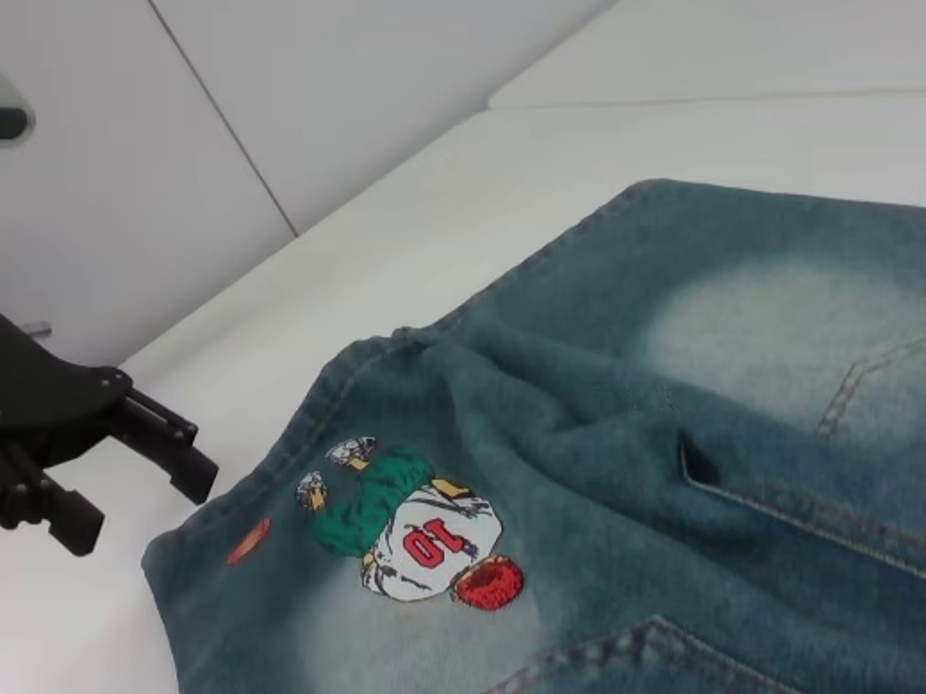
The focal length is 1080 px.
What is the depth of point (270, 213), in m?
0.895
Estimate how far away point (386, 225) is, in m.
0.802
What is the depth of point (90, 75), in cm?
81.4
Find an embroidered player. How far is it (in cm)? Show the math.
Position in the image: (423, 534)
Edge pixels: (372, 591), (447, 482)
Apparent size = sqrt((447 - 372)^2 + (591 - 482)^2) = 132 px
Actual size: about 5.8 cm
Depth = focal length * actual size / apparent size = 1080 * 5.8 / 132 = 47.5 cm
